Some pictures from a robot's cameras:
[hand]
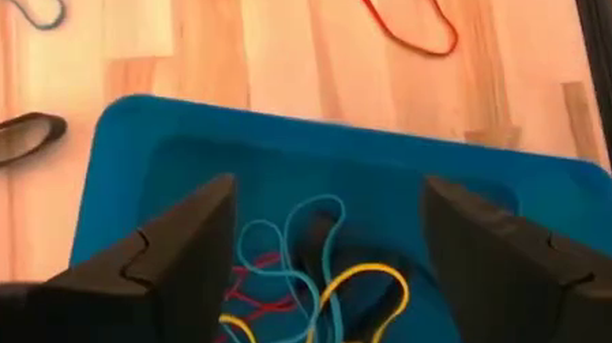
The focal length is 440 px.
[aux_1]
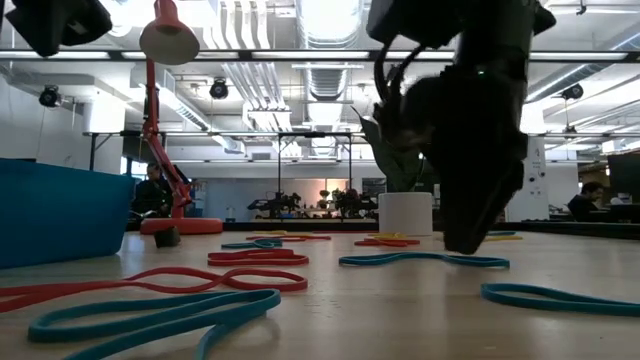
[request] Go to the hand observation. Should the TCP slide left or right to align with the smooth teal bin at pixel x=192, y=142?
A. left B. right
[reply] A
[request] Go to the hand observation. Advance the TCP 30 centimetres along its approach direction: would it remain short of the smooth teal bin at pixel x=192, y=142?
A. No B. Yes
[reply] A
